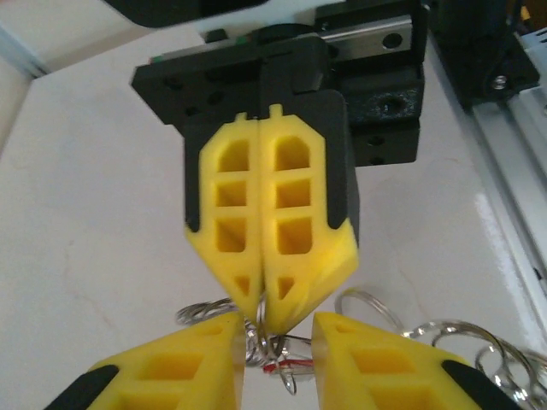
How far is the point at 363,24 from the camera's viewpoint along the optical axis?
11.0cm

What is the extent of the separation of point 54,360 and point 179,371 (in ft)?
1.263

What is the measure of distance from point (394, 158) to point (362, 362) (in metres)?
0.097

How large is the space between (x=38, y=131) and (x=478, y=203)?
680 mm

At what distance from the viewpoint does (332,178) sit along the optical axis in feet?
0.303

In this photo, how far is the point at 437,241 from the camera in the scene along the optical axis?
0.289 metres

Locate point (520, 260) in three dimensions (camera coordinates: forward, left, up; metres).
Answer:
(0.263, -0.195, -0.045)

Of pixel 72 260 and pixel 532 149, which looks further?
pixel 72 260

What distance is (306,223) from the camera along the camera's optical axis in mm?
95

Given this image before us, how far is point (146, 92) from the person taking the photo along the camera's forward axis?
12.3cm

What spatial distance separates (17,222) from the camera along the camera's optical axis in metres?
0.491

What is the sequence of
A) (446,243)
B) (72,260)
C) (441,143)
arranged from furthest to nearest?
(72,260), (441,143), (446,243)

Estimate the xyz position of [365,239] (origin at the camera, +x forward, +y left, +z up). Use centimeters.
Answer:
(31.1, -8.5, -3.2)

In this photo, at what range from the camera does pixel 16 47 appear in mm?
683

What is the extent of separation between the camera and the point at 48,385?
1.142ft

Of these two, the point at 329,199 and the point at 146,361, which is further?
the point at 329,199

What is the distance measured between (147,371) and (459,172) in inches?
12.65
